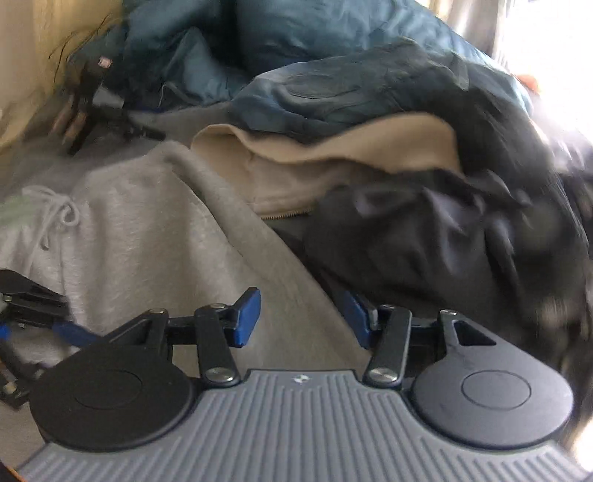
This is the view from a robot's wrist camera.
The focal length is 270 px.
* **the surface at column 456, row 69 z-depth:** 26.1cm
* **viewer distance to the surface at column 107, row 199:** 25.8cm
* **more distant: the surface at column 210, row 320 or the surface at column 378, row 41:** the surface at column 378, row 41
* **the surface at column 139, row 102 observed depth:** 44.4cm
